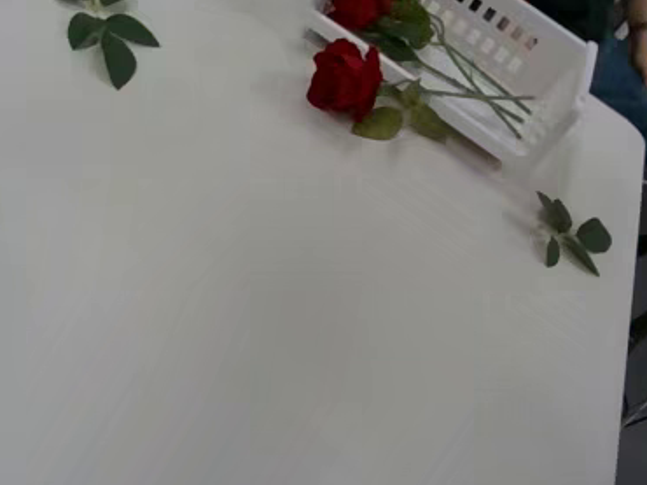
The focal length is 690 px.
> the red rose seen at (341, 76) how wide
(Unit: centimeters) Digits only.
7.1
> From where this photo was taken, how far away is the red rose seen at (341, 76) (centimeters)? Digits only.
74.3
